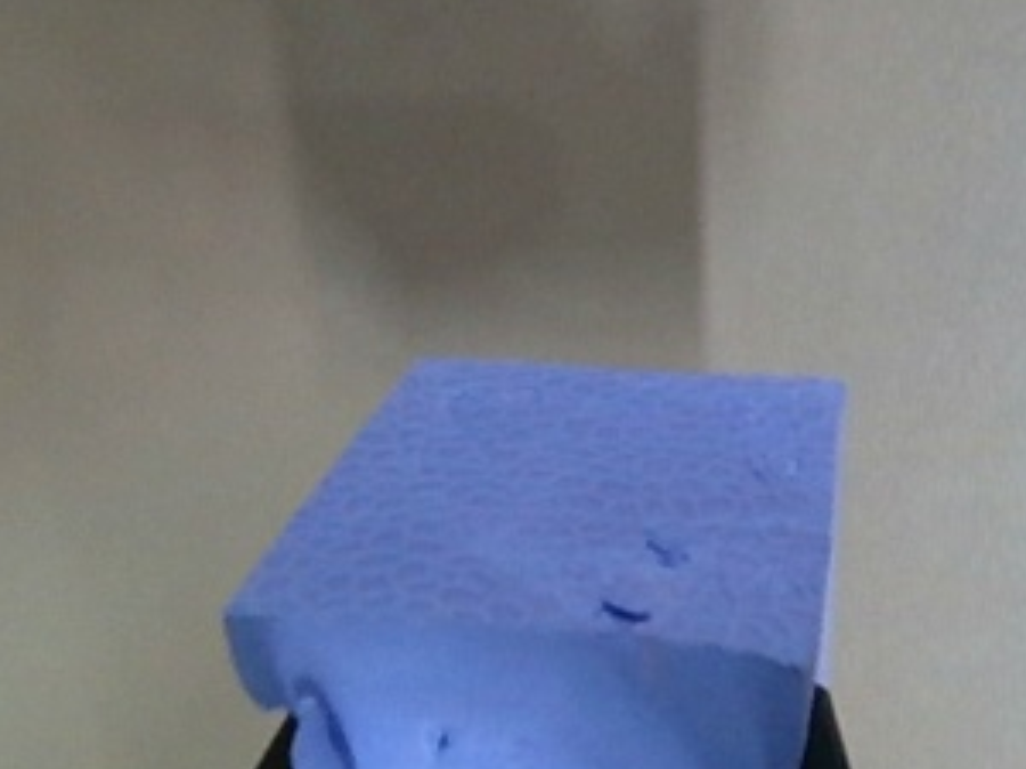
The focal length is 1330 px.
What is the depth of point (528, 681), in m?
0.128
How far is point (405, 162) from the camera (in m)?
0.256
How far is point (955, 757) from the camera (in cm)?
28.0
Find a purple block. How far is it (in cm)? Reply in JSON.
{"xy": [531, 623], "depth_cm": 12.7}
